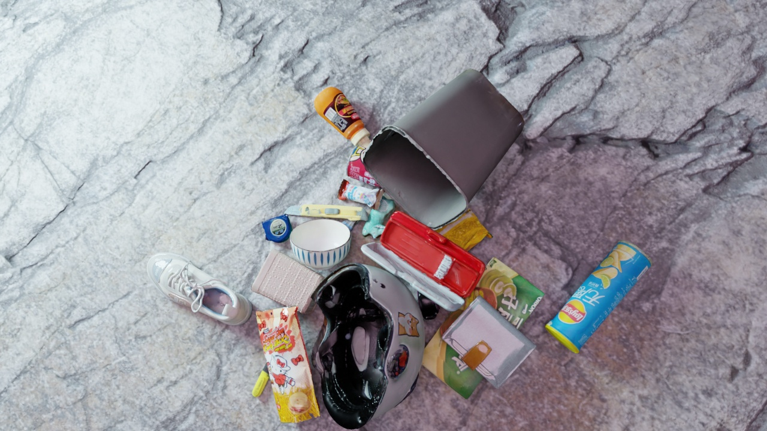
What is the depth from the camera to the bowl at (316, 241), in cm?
106.1
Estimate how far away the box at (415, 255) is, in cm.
96.8
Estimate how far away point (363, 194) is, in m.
1.08
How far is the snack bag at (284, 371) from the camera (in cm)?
101.7
